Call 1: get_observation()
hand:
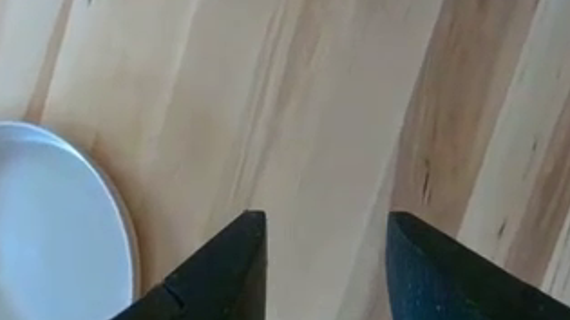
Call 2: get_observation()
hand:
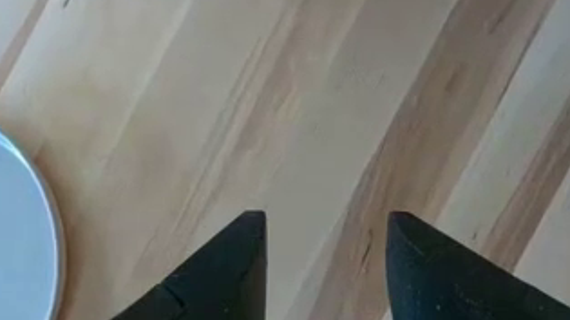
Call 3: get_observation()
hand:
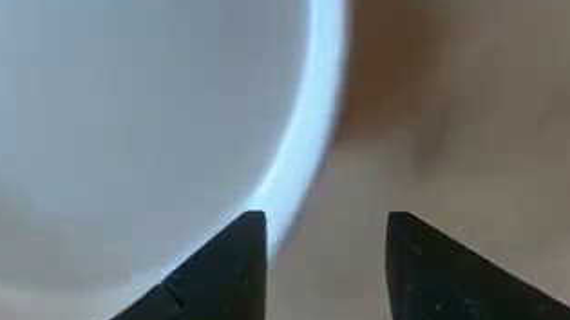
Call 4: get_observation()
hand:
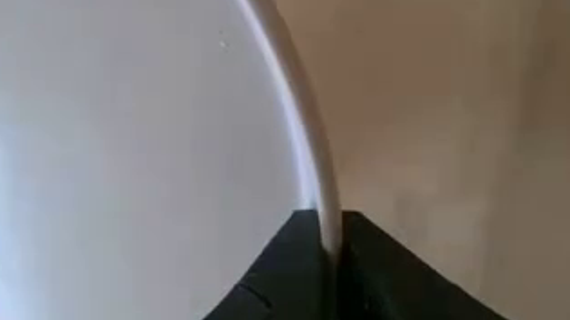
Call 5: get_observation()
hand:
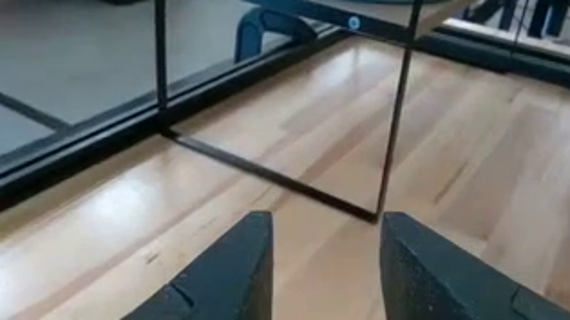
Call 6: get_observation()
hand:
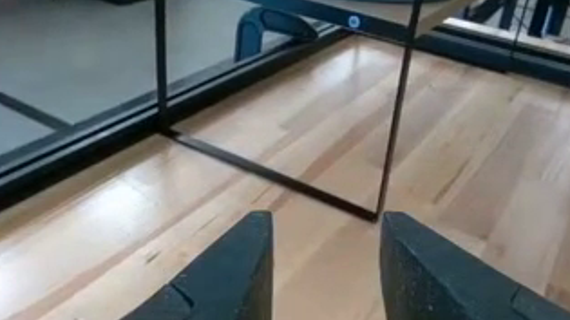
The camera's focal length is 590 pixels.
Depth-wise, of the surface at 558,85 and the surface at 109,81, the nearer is the surface at 558,85.
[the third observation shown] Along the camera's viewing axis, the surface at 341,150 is 13cm out.
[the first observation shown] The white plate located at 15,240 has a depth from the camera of 39cm.
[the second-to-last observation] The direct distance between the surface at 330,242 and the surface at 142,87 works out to 236cm.
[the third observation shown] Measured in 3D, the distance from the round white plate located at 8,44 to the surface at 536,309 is 13cm.
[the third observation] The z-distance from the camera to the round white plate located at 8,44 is 14cm.
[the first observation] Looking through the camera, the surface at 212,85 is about 34cm away.
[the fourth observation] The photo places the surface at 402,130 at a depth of 17cm.
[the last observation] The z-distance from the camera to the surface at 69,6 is 349cm.
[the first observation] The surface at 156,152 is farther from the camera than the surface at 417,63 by 5cm.
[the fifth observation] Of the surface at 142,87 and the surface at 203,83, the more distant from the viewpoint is the surface at 142,87.
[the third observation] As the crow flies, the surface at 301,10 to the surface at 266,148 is 3cm.
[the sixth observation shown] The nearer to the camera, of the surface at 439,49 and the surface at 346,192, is the surface at 346,192.
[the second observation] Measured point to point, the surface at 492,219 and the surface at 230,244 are 24cm apart.
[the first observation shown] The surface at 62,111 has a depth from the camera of 37cm.
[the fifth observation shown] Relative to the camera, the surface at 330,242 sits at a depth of 39cm.
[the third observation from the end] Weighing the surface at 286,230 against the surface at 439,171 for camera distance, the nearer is the surface at 286,230.
